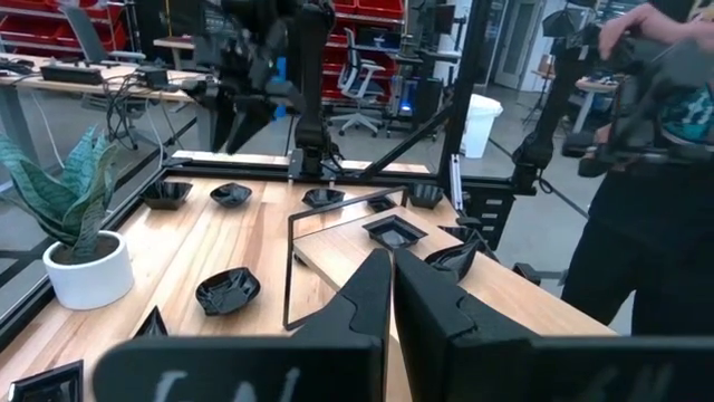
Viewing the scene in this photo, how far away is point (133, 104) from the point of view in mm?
2653

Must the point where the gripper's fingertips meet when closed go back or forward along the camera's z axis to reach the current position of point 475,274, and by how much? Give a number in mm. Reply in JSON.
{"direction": "forward", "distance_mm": 314}

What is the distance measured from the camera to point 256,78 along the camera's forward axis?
467mm

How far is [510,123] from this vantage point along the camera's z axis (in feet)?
14.563

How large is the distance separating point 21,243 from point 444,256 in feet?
8.537

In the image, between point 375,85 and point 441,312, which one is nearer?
point 441,312

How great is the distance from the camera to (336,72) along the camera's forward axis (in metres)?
3.978

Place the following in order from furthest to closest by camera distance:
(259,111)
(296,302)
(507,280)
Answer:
(296,302)
(259,111)
(507,280)

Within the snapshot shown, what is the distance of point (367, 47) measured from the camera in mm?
3851

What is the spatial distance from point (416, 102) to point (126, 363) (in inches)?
149.14

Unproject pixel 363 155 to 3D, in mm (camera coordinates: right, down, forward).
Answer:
(28, -434, 3227)

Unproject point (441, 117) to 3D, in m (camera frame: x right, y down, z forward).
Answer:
(0.203, -0.217, 0.904)

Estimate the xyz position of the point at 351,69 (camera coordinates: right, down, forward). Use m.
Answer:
(-0.088, -1.482, 3.971)

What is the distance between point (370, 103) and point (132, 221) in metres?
3.528

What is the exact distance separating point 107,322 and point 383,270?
0.545 m

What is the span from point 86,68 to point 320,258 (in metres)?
2.243

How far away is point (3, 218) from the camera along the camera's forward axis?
223.3 centimetres

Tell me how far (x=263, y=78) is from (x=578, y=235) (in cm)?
276.9

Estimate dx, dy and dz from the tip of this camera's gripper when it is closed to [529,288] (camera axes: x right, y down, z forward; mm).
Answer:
(182, 76, 298)

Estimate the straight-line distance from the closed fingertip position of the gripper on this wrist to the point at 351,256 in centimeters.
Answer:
32.4

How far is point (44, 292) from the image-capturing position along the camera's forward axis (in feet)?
1.619

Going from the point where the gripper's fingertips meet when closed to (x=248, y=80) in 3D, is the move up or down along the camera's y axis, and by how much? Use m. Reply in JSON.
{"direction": "up", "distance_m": 0.179}

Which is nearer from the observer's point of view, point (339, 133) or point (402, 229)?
point (402, 229)

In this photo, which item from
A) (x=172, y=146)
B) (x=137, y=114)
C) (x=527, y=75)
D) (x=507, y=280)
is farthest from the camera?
(x=527, y=75)

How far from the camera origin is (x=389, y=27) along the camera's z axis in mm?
3906

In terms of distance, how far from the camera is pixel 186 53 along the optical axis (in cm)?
353.7

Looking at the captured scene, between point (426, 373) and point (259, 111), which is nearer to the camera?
point (426, 373)
